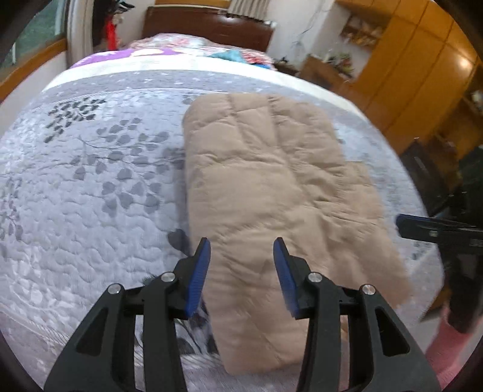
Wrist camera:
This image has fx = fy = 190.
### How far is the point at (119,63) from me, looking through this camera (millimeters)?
roughly 410 mm

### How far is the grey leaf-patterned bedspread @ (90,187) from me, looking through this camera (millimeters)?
roughly 185 mm

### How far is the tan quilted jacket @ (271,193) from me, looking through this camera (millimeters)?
roughly 158 mm

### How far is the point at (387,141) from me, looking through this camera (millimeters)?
roughly 1319 mm

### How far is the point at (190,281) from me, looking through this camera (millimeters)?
roughly 75 mm

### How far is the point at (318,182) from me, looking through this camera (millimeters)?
roughly 171 mm

